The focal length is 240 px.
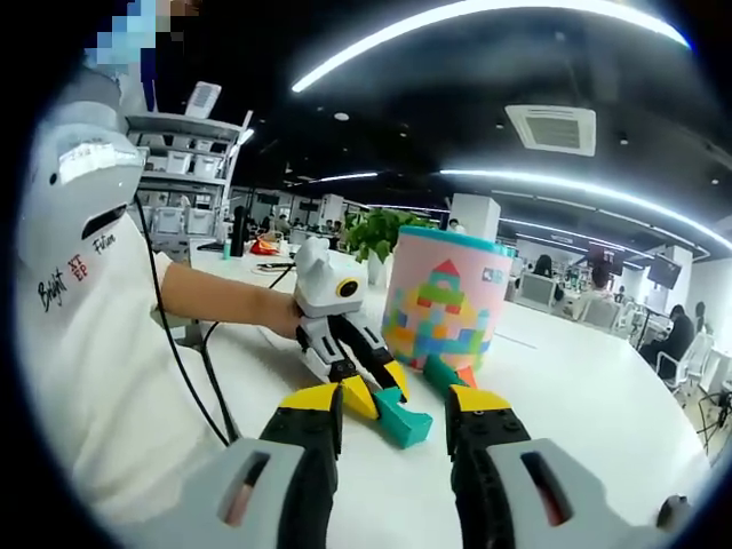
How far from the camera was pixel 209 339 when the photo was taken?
0.277 m

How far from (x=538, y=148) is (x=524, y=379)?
3.041m

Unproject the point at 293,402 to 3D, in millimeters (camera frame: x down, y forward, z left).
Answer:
(50, 83, 37)

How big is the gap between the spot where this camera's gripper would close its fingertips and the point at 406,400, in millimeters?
134

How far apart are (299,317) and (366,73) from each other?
2.789 m

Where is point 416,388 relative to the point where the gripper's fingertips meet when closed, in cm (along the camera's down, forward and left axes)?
(8.8, 16.0, -3.2)

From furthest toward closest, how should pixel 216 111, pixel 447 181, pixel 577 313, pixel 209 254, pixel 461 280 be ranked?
pixel 447 181 > pixel 216 111 > pixel 577 313 > pixel 209 254 > pixel 461 280

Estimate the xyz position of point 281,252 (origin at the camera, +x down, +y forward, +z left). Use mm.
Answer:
(-148, 1261, 575)

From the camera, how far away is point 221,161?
6.189 ft

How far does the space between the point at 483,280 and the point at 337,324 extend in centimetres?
20.3

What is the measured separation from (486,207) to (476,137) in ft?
7.072

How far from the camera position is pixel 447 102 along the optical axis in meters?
2.141

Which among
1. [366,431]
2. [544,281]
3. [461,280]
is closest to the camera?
[366,431]

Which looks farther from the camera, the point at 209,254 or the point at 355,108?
the point at 355,108

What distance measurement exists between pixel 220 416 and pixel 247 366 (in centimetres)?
9.8

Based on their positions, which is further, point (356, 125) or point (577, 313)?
point (356, 125)

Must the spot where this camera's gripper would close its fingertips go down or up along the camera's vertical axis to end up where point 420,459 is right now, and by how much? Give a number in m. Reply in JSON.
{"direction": "down", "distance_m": 0.105}

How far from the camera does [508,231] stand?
17.101ft

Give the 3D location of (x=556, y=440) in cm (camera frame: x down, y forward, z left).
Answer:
(19.1, 17.6, -20.3)

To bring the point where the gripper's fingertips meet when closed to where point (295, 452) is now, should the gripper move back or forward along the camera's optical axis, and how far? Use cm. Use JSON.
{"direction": "back", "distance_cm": 7.5}

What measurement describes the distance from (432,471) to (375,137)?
4243mm

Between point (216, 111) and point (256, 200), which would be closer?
point (216, 111)

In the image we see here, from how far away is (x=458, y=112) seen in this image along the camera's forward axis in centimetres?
229.4

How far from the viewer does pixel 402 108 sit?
2513mm

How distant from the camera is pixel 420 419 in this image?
0.191 meters

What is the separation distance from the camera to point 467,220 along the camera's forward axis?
4933 millimetres

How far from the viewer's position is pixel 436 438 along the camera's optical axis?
196 millimetres
